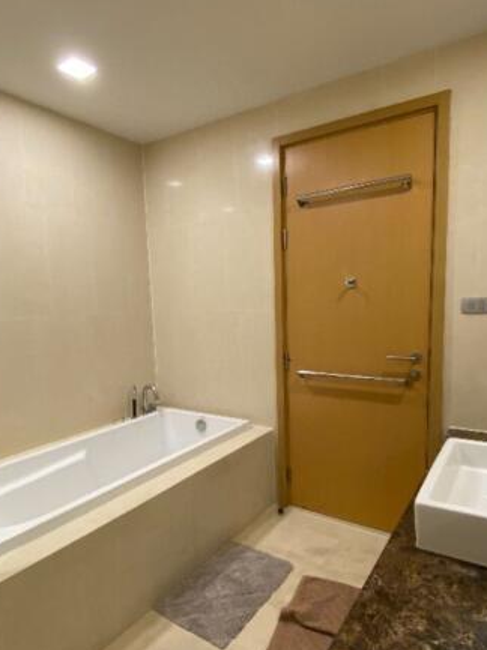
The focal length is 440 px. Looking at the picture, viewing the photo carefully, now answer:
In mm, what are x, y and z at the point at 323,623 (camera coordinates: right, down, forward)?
(334, 1248, 1736)

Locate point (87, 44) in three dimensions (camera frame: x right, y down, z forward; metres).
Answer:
(-0.67, -1.20, 1.97)

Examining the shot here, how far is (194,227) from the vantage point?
2962mm

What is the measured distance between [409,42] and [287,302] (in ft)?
4.43

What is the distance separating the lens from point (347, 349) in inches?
95.0

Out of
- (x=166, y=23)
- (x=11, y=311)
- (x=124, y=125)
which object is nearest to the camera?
(x=166, y=23)

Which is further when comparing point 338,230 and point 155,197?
point 155,197

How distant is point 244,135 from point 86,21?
110cm

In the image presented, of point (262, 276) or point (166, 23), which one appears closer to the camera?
point (166, 23)

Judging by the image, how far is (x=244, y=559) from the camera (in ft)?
7.30

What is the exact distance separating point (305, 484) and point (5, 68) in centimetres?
270

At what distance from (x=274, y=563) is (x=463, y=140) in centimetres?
224

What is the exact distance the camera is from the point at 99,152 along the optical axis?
2884 millimetres

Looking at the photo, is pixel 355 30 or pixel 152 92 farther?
pixel 152 92

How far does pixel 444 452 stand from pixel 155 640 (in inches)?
53.8

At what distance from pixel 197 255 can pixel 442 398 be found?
1.74 m

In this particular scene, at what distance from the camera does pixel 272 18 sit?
1856mm

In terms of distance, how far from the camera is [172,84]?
92.3 inches

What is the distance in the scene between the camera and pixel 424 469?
87.6 inches

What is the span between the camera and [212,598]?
193cm

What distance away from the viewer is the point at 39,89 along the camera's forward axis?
2.33 m

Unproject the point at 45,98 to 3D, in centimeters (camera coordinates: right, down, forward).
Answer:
(-107, -121, 244)

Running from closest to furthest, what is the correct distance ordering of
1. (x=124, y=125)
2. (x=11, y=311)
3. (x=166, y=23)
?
(x=166, y=23) < (x=11, y=311) < (x=124, y=125)
